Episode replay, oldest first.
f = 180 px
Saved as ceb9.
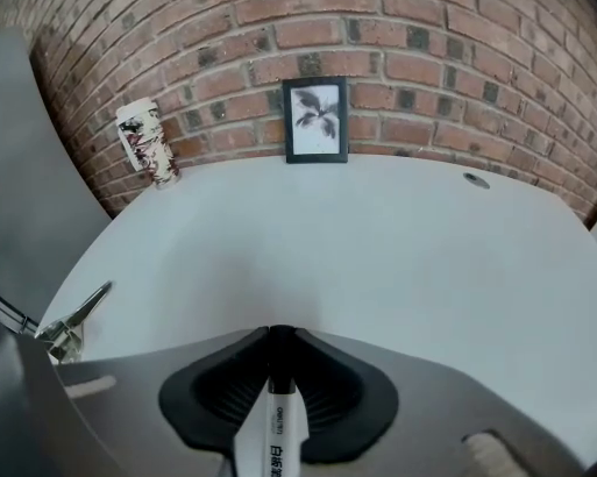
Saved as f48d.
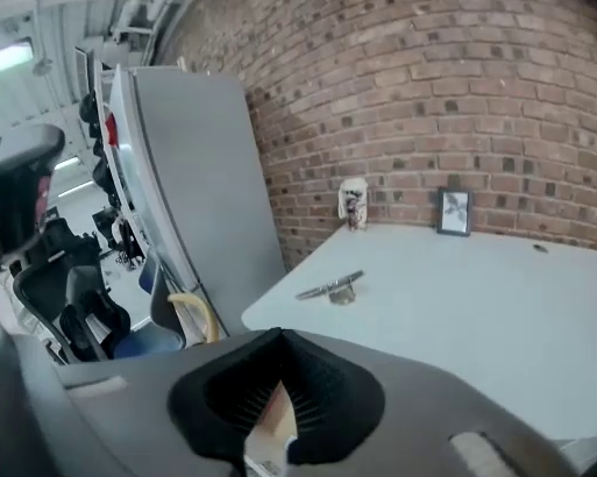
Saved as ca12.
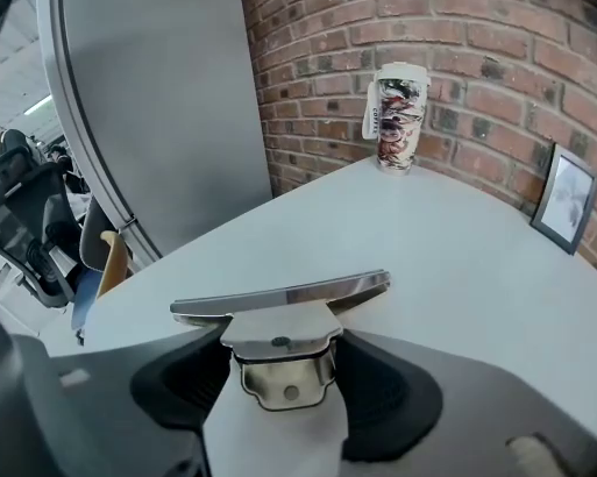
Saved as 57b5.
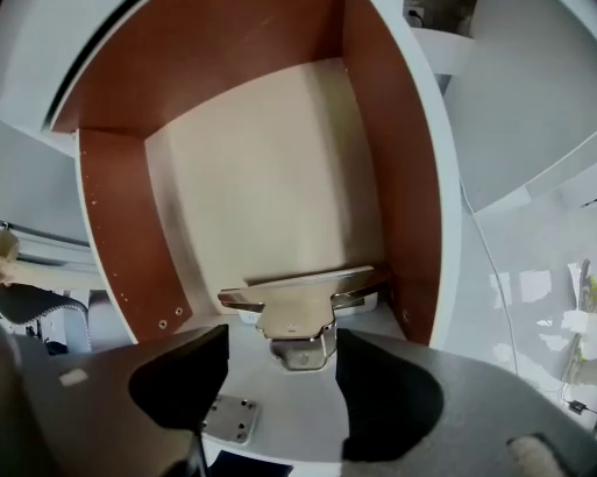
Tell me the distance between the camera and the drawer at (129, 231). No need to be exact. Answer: 6 inches
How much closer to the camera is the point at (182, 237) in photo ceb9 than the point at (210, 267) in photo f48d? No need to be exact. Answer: 17 inches
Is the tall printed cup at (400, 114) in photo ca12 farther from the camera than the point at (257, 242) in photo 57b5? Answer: yes
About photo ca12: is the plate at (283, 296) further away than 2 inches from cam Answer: yes
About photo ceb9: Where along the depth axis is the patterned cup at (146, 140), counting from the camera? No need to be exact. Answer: 9 inches
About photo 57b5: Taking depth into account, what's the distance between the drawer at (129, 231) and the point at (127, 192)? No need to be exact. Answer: 2 inches
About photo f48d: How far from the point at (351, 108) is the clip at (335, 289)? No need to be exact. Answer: 24 inches
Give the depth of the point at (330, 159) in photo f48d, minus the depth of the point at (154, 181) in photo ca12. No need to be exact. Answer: 12 inches
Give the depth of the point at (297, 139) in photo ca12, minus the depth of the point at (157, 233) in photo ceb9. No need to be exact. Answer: 13 inches
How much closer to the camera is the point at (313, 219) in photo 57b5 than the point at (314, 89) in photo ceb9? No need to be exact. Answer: 3 inches
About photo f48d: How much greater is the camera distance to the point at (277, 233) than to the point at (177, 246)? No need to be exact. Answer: 21 inches
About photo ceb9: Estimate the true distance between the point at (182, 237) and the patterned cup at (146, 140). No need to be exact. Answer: 9 inches
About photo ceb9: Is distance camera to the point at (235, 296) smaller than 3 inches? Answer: no
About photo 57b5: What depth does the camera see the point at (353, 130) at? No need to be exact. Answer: 6 inches
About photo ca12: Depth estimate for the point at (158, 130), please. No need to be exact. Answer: 13 inches
